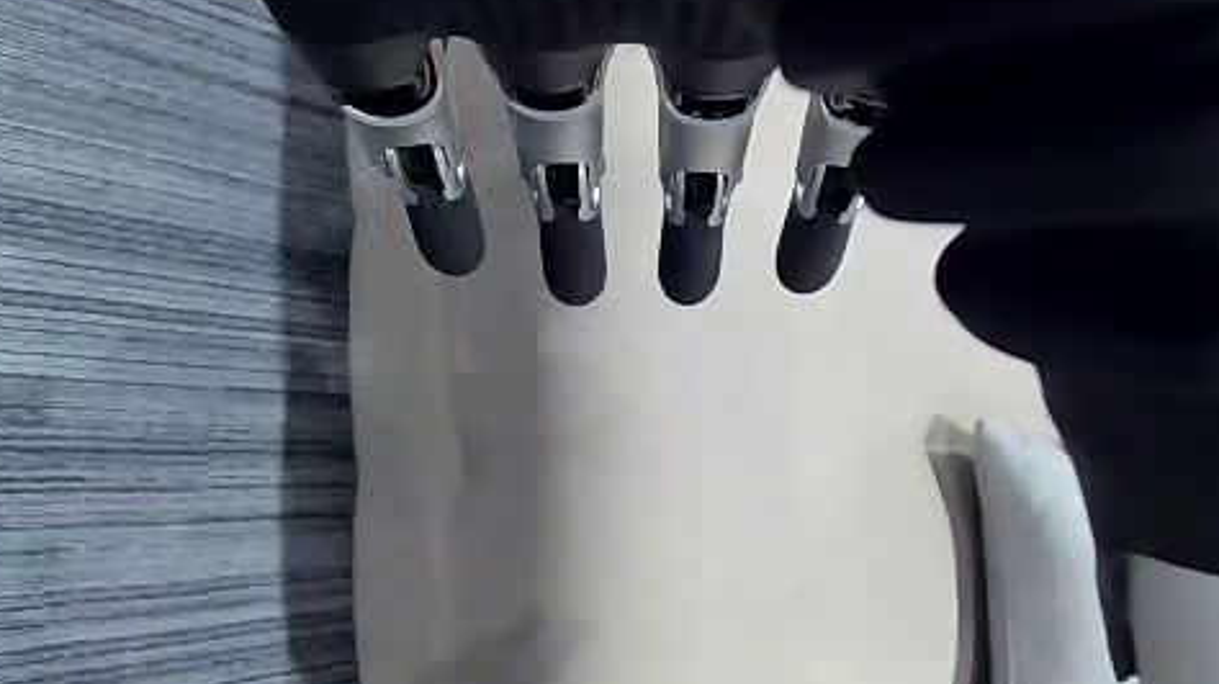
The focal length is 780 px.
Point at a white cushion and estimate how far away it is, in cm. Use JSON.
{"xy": [664, 567], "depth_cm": 40.7}
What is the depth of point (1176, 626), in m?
0.093
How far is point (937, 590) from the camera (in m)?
0.508
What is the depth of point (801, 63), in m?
0.072
